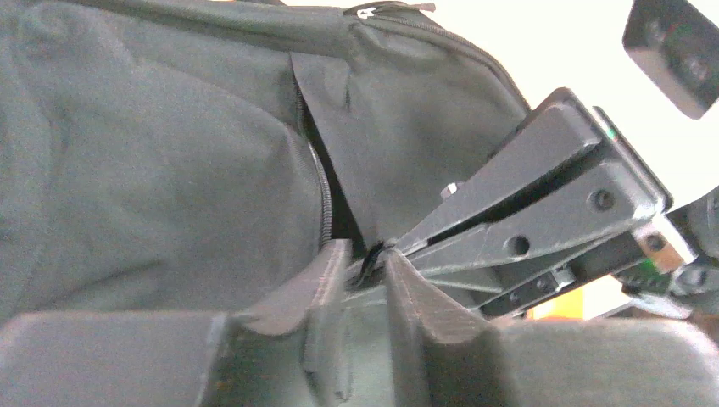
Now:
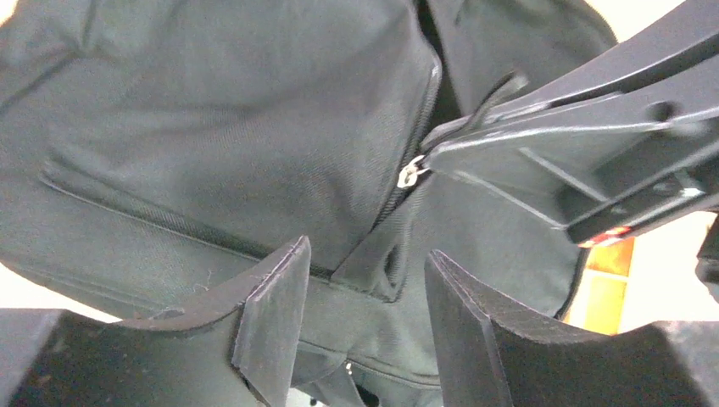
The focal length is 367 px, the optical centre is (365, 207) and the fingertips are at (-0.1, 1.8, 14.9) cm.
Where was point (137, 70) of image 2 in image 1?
[40, 242]
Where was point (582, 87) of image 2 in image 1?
[450, 222]
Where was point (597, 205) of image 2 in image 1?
[496, 295]
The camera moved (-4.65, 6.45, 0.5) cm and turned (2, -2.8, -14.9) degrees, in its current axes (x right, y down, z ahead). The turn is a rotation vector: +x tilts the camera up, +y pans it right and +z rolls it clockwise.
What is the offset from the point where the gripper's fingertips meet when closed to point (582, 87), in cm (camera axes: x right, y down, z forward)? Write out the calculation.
In image 1: (450, 222)
Lens distortion: small
Without the rotation = (450, 222) rotated by (-2, 2.8, 14.9) degrees = (461, 259)
Parallax in y = 259 - 87 = 172 px
Pixels from centre = 259 - 207 = 52 px
Depth = (focal length * move down - pixels from centre * move ahead) / parallax = (367 * 6.45 - 52 * 0.5) / 172 = (2367.15 - 26) / 172 = 2341.15 / 172 = 13.6 cm
Right of the camera = (x - centre x) * depth / focal length = (582 - 365) * 13.6 / 367 = 8.0 cm
Down from the camera = (y - centre y) * depth / focal length = (87 - 207) * 13.6 / 367 = -4.4 cm
Offset = (right, down, depth) - fingertips = (8.0, -4.4, 13.6) - (-0.1, 1.8, 14.9) = (8.1, -6.2, -1.3) cm
Is that point where the fingertips would close? no
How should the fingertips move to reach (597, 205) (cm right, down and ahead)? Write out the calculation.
In image 1: (496, 295)
Lens distortion: small
Without the rotation = (496, 295) rotated by (-2, 2.8, 14.9) degrees = (488, 344)
Parallax in y = 344 - 205 = 139 px
Pixels from centre = 344 - 207 = 137 px
Depth = (focal length * move down - pixels from centre * move ahead) / parallax = (367 * 6.45 - 137 * 0.5) / 139 = (2367.15 - 68.5) / 139 = 2298.65 / 139 = 16.5 cm
Right of the camera = (x - centre x) * depth / focal length = (597 - 365) * 16.5 / 367 = 10.4 cm
Down from the camera = (y - centre y) * depth / focal length = (205 - 207) * 16.5 / 367 = -0.1 cm
Offset = (right, down, depth) - fingertips = (10.4, -0.1, 16.5) - (-0.1, 1.8, 14.9) = (10.5, -1.9, 1.6) cm
Is that point where the fingertips would close? no
